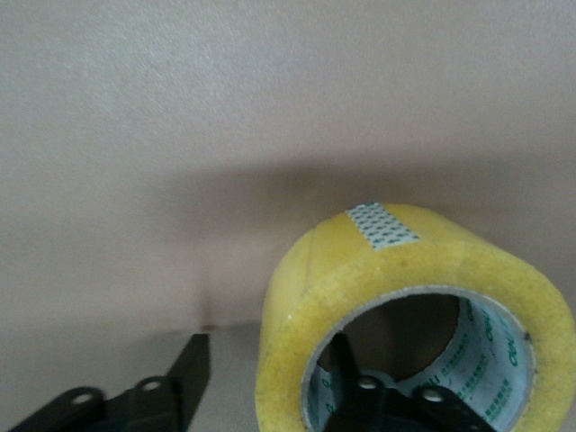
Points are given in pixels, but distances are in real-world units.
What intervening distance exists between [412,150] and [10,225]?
169mm

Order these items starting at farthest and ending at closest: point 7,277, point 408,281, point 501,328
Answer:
point 7,277, point 501,328, point 408,281

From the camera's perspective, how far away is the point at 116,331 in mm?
159

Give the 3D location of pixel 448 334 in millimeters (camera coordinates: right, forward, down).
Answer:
(77, 168, 56)

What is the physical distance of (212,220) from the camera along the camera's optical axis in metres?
0.15

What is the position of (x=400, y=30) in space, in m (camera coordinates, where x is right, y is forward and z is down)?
(0.041, 0.130, -0.071)

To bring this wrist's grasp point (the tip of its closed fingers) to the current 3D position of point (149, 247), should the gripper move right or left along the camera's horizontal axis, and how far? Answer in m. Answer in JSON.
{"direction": "left", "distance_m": 0.050}

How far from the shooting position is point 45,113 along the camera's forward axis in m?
0.13

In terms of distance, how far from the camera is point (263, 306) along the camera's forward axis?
15.7 centimetres

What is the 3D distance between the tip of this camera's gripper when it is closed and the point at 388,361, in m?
0.06

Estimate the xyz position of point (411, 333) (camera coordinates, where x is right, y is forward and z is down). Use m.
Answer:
(0.058, 0.168, 0.055)

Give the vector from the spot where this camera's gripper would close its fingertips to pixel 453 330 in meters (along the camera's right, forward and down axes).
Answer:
(0.089, 0.004, -0.009)

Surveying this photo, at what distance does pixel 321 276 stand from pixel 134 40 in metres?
0.11

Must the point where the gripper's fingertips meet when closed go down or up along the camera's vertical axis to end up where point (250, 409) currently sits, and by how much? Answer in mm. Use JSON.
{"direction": "down", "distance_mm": 32}

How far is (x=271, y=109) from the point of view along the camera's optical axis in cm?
13.6

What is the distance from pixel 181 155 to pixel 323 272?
0.07 metres

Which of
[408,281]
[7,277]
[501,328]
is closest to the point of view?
[408,281]

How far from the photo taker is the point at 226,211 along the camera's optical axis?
14.6cm

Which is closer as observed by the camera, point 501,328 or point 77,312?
point 501,328

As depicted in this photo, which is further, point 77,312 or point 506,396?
point 77,312

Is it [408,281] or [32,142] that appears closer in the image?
[408,281]

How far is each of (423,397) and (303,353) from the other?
0.125 ft

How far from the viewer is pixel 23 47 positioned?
127mm

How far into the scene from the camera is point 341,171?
0.14 metres

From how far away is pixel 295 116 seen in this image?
137 mm

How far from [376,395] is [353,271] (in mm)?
40
